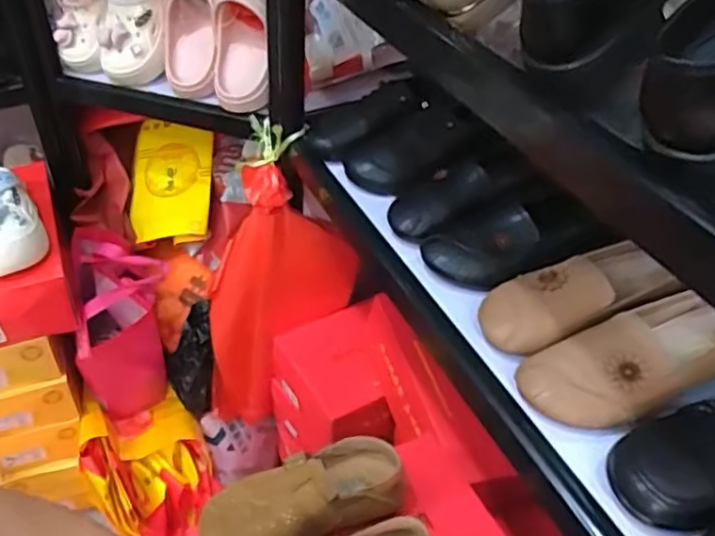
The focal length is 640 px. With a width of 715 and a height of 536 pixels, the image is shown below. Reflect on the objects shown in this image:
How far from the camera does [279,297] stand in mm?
1079

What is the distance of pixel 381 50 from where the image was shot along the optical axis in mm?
961

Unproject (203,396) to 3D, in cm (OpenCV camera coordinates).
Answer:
(-27.2, 22.6, 111.0)

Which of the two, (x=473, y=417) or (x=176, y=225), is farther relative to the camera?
(x=176, y=225)

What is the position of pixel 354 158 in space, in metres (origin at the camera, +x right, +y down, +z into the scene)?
(-0.007, -0.140, 0.832)

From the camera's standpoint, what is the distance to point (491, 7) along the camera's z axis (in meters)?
0.543

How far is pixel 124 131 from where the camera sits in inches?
50.04

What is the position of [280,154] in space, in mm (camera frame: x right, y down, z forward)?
(-115, -166, 934)

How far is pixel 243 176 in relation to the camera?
3.177ft

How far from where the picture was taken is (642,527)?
1.821ft

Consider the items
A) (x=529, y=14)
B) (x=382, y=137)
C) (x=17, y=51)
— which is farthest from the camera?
(x=17, y=51)

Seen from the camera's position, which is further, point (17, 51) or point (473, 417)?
point (17, 51)

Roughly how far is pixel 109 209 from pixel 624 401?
883 millimetres

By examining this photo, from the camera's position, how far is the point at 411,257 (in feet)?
2.540

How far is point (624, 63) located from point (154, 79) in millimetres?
764

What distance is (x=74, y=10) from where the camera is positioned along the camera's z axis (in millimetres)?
944

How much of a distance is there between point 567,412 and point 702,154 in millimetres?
285

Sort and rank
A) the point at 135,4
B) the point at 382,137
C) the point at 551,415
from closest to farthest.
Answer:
the point at 551,415
the point at 382,137
the point at 135,4

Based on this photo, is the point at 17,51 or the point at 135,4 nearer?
the point at 135,4

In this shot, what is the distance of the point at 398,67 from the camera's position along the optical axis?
38.81 inches

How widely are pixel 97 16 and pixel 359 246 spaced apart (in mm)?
554

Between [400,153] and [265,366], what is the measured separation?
500mm
